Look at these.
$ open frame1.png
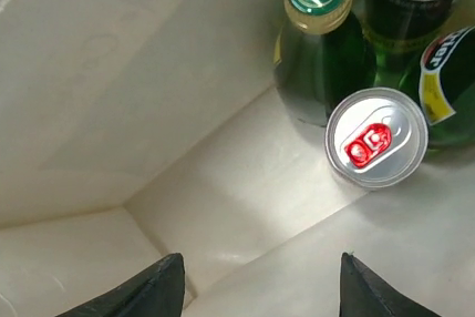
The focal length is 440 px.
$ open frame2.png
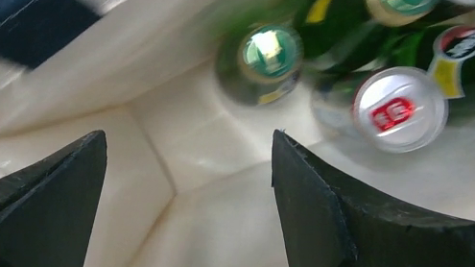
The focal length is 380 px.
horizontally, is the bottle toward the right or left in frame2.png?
right
